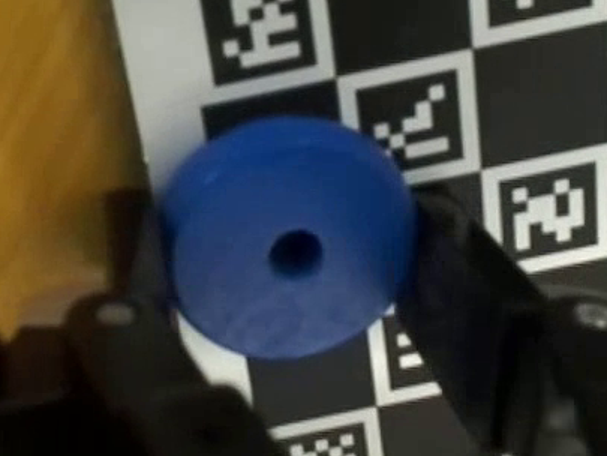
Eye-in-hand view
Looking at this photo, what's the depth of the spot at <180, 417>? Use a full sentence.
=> The image puts the spot at <180, 417> at a depth of 0.101 m.
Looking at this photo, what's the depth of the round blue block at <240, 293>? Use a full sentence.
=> The image puts the round blue block at <240, 293> at a depth of 0.161 m.
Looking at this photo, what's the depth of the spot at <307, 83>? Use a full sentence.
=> The image puts the spot at <307, 83> at a depth of 0.161 m.
